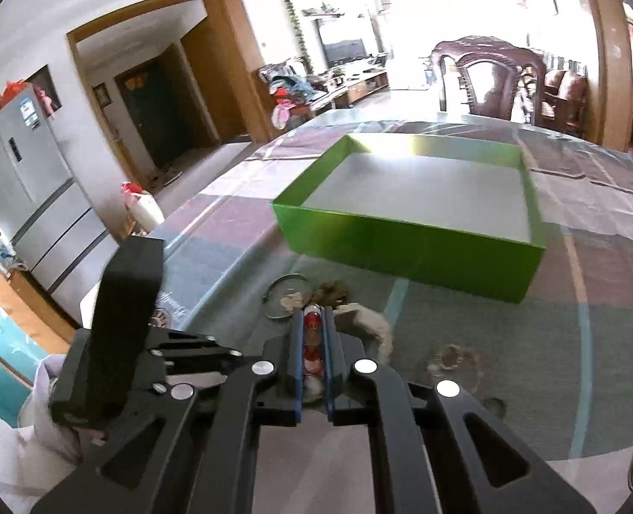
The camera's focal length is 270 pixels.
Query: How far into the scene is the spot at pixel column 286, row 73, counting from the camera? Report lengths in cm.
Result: About 287.5 cm.
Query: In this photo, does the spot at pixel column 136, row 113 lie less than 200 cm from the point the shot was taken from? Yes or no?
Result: No.
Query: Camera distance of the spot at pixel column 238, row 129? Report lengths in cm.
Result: About 341.8 cm.
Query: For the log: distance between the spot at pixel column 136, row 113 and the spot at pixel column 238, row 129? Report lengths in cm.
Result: About 197.1 cm.
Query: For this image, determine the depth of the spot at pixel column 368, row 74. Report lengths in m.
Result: About 3.681 m.
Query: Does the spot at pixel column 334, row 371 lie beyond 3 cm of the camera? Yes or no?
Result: Yes.
